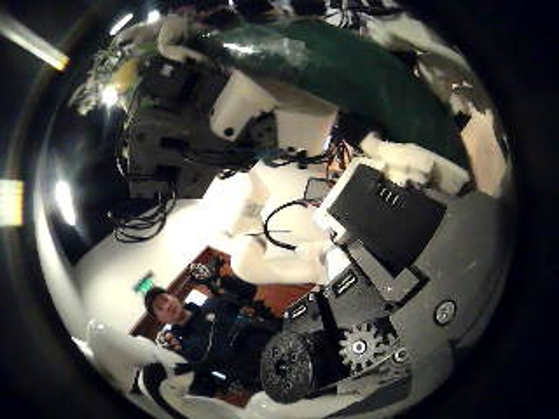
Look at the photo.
### How far back from the lens is pixel (322, 171)? Tell me briefly.
Looking through the camera, pixel (322, 171) is about 2.48 m away.

### Would pixel (186, 231) be farther from the viewpoint than pixel (273, 173)?
Nope.

### Give the 3D distance separating pixel (289, 212) and pixel (186, 231). Tell me briefly.
The direct distance between pixel (289, 212) and pixel (186, 231) works out to 1.77 m.

### What's the range from the camera to pixel (289, 226)? Tell me briefly.
Pixel (289, 226) has a depth from the camera of 2.08 m.

